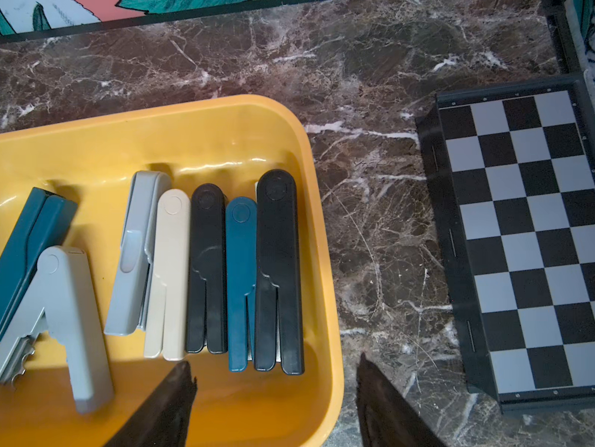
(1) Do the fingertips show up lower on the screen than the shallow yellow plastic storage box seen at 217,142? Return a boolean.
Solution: True
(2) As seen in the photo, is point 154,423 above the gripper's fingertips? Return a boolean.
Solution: False
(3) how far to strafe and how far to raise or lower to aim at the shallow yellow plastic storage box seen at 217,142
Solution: 5.3 centimeters left, then 5.1 centimeters up
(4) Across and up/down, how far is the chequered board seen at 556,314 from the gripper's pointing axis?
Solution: 22.3 centimeters right, then 5.5 centimeters down
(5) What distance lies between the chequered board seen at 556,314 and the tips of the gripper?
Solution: Around 24.6 centimeters
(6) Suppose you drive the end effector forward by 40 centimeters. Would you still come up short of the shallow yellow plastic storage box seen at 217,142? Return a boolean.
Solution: False
